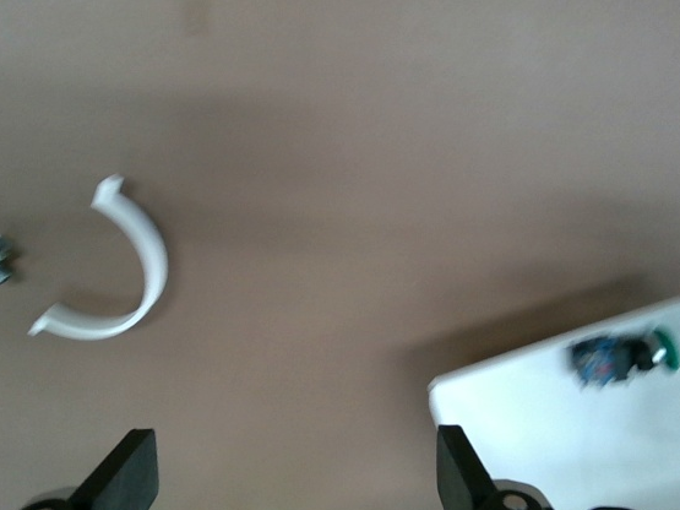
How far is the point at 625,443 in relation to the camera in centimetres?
53.3

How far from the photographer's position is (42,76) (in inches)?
16.48

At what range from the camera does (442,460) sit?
0.143 metres

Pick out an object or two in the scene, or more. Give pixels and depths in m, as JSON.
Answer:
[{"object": "button", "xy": [619, 356], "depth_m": 0.464}, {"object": "drawer", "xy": [522, 426], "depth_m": 0.522}]

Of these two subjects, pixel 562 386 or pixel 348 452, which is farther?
pixel 348 452

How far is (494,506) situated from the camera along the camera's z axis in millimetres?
104

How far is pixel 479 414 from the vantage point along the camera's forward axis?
0.509 m

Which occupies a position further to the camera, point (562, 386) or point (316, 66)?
point (562, 386)

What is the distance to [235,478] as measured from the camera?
1.939ft

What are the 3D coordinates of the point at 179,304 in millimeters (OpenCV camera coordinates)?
(-171, 53, 501)

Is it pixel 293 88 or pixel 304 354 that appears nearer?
pixel 293 88

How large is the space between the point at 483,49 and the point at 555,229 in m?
0.183

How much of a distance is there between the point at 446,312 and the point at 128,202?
1.110ft

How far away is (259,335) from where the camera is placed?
0.513 metres

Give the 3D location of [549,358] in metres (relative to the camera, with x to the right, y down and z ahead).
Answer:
(0.218, 0.108, 0.497)

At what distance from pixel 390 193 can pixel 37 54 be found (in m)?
0.339

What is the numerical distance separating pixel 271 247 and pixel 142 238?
125 millimetres

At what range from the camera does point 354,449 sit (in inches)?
22.39
